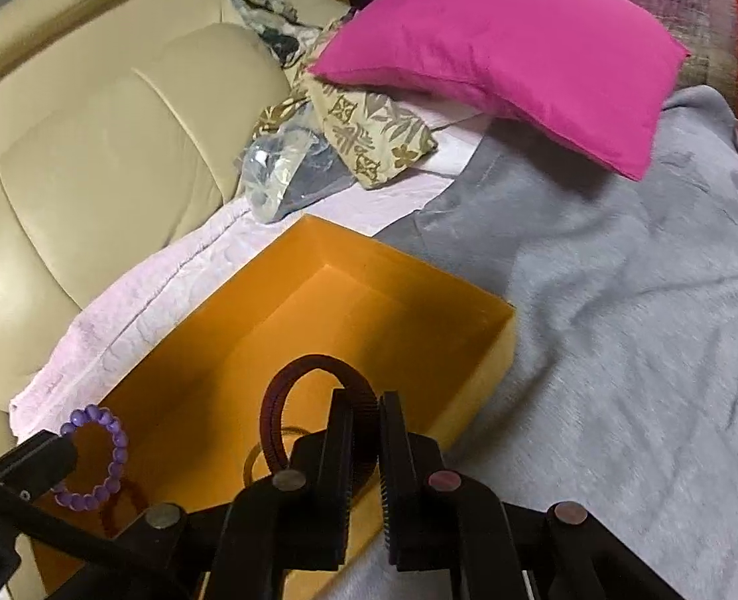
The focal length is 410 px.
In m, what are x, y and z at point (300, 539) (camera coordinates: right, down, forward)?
(-0.013, 0.046, 0.067)

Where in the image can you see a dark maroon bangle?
[280,405]

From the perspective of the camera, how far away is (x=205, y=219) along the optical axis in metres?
0.50

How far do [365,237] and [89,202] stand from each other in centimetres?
36.2

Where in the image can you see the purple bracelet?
[101, 458]

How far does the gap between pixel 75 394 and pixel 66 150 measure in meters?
0.30

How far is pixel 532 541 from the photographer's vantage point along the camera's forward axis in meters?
0.07

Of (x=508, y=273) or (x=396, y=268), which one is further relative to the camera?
(x=508, y=273)

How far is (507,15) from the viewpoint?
0.31m

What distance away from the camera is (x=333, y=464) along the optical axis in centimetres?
8.6

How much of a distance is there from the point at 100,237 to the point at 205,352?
0.25 metres

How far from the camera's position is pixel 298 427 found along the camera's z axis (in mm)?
275

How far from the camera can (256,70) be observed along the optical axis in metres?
0.53

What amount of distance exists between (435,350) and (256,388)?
140 mm

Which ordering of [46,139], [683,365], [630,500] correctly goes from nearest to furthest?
[630,500]
[683,365]
[46,139]

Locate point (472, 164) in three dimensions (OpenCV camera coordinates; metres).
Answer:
(0.116, -0.150, 0.427)

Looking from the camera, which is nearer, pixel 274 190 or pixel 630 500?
pixel 630 500

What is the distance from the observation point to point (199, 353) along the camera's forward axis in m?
0.31

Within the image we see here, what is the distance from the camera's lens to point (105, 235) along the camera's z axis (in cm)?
42.0
